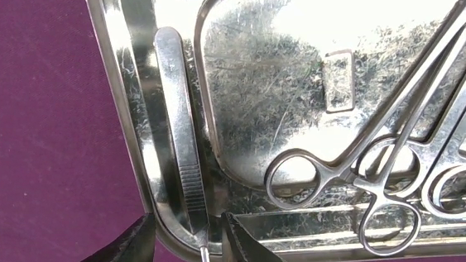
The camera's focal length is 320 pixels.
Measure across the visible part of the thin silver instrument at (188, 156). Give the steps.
Real span ≈ 1.1 cm
Opposite edges: (175, 158), (197, 155)
Apparent span = √((197 - 175)² + (158 - 155)²) = 22 px
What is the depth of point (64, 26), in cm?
14.3
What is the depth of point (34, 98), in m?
0.158
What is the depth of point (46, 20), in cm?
14.3
